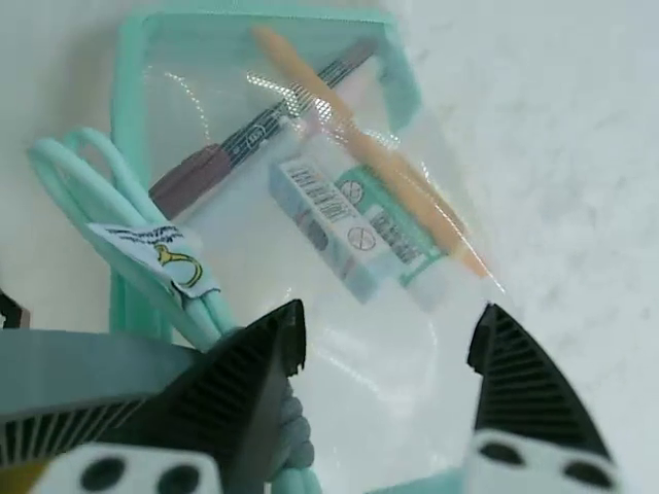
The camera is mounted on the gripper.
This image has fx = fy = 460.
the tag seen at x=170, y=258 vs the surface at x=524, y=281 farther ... the surface at x=524, y=281
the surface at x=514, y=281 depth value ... 0.26 m
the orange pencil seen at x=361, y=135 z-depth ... 0.24 m
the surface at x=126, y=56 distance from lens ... 0.22 m
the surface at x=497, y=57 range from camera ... 0.24 m
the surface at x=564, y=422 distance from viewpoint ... 0.09 m
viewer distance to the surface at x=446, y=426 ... 0.27 m
